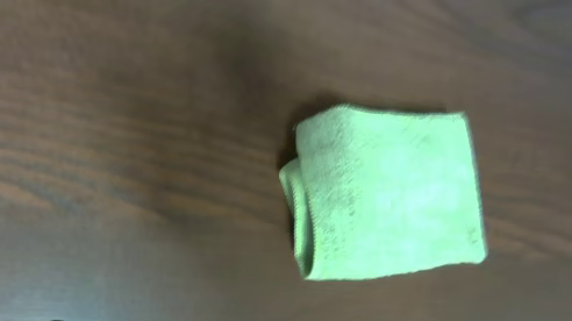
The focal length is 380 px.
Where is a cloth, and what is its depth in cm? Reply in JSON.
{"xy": [379, 178], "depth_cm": 27.0}
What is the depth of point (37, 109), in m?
0.25
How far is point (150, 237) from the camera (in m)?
0.26
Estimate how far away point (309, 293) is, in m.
0.29
